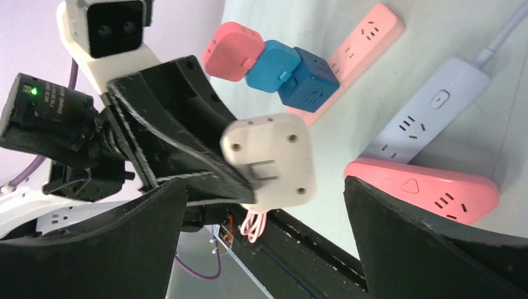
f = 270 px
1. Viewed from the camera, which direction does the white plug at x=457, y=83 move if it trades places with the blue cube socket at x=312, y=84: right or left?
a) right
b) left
b)
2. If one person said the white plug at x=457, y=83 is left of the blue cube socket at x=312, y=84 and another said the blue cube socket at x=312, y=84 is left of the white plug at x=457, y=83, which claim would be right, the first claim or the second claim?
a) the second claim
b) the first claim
a)
